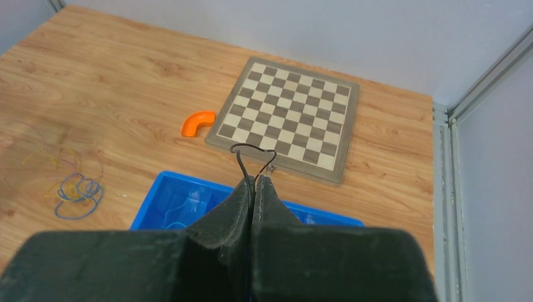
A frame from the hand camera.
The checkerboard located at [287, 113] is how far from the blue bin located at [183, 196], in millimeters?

284 millimeters

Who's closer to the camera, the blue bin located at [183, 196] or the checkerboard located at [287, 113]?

the blue bin

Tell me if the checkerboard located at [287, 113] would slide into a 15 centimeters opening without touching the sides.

no

